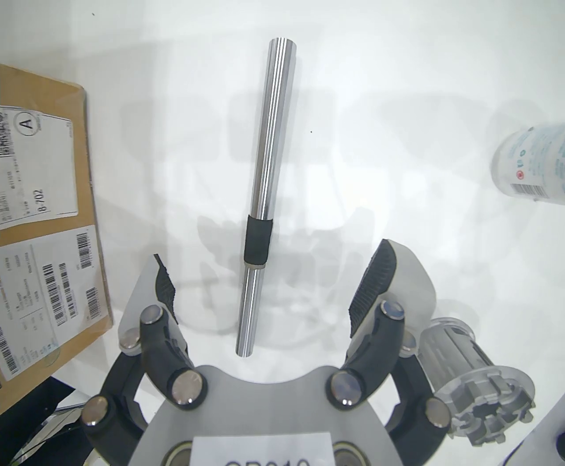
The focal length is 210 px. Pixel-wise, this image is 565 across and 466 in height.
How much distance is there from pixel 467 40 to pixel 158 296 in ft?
0.673

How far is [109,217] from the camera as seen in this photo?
191 mm

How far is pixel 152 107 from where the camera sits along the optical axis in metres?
0.154

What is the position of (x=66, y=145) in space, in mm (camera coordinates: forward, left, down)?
(152, 158, -67)

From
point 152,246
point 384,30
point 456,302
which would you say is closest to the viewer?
point 384,30

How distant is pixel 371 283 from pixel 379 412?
18.2 centimetres

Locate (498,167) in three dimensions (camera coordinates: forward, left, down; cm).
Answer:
(11.3, -12.9, -3.8)

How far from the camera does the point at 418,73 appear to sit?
4.47 inches

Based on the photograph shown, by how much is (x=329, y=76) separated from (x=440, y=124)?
0.072 m

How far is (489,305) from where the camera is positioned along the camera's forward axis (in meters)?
0.141

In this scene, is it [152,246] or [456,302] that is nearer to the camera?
[456,302]

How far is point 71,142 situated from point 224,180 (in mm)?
123

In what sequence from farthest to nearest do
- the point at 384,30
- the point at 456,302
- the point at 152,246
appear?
1. the point at 152,246
2. the point at 456,302
3. the point at 384,30

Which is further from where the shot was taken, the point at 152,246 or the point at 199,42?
the point at 152,246

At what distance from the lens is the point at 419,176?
0.129 metres

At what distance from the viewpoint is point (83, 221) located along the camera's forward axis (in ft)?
0.585

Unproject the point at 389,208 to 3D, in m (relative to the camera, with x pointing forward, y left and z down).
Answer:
(0.139, -0.074, -0.016)

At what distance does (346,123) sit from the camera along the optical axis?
0.130 meters

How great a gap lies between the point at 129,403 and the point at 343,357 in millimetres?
160

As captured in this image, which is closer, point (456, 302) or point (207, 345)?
point (456, 302)

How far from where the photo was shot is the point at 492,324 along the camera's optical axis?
0.143 meters

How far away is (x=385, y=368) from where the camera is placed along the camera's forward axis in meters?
0.064

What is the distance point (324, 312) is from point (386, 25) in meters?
0.193
